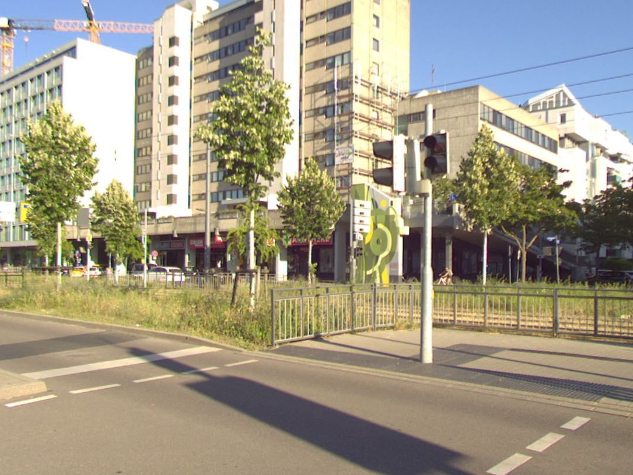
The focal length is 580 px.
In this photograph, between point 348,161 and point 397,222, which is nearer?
point 397,222

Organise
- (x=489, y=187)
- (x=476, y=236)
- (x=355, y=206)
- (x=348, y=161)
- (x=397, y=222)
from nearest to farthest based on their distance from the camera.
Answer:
1. (x=489, y=187)
2. (x=355, y=206)
3. (x=397, y=222)
4. (x=476, y=236)
5. (x=348, y=161)

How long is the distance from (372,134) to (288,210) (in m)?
43.0

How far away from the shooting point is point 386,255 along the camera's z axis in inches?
1823

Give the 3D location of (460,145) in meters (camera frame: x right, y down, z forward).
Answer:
(16.00, -9.91, 64.89)

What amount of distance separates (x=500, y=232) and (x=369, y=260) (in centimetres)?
1192

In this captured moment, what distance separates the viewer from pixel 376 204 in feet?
155

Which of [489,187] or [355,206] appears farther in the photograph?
[355,206]

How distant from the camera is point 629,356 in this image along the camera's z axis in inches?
338

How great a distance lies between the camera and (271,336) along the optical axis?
368 inches

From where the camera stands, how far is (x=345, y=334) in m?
10.7

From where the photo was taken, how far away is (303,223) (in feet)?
90.7

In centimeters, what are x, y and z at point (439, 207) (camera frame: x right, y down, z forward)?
(1154, -274, 5443)

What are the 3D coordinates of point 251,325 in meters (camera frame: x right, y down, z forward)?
(-1.16, 1.53, 10.40)

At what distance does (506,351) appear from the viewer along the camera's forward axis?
905cm

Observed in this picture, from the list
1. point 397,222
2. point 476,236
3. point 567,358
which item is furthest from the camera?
point 476,236

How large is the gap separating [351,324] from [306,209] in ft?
56.4

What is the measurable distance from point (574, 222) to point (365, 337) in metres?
36.8

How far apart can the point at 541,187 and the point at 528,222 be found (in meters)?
3.39

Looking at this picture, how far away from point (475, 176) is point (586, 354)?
56.9m

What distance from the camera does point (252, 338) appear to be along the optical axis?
33.2 feet

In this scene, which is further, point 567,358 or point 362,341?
point 362,341

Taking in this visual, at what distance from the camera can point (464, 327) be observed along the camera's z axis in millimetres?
14745
